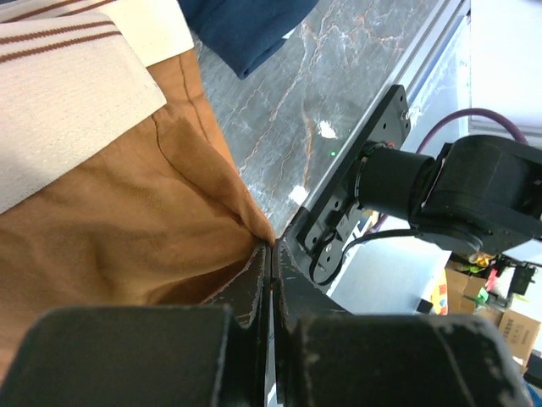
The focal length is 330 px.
The spot at (389, 240): more than 730 mm from the lens or not?
A: No B: Yes
Answer:
A
depth of the spot at (150, 225)
A: 221 mm B: 337 mm C: 515 mm D: 145 mm
Answer:
D
How far does the spot at (397, 164) lie from the point of view of this shot?
A: 291 mm B: 136 mm C: 620 mm
Answer:
A
Work out how far the spot at (46, 270) is from the camera's viewpoint.
A: 69 mm B: 241 mm C: 129 mm
Answer:
C
Estimate how far from the lens the spot at (515, 223) is.
A: 90 mm B: 57 mm C: 140 mm D: 219 mm
Answer:
D
closer one? the spot at (222, 222) / the spot at (385, 67)
A: the spot at (222, 222) B: the spot at (385, 67)
Answer:
A
how far away is the spot at (385, 67) from the spot at (150, 225)
A: 478 mm B: 283 mm C: 806 mm
Answer:
B
